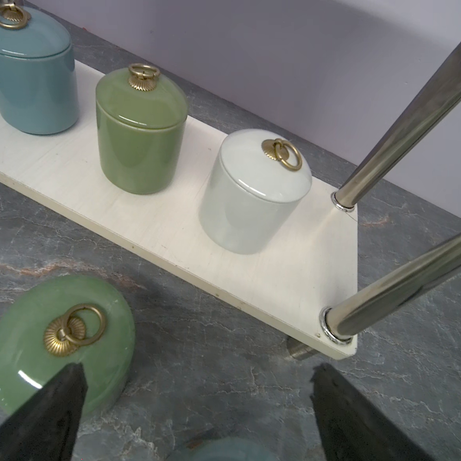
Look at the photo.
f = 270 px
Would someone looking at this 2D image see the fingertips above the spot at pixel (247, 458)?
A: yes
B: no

A

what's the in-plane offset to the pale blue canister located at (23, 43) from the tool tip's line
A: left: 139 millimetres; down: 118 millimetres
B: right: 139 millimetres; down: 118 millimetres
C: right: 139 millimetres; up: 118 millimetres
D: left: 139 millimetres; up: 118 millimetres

D

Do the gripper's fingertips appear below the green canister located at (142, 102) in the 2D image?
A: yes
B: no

A

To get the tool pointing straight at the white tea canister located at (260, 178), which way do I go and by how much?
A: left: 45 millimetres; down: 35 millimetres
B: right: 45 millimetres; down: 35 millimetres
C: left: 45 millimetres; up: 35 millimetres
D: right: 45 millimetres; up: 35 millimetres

D

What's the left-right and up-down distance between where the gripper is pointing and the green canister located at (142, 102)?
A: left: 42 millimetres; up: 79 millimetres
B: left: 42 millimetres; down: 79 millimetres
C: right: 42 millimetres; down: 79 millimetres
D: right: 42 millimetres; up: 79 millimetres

A

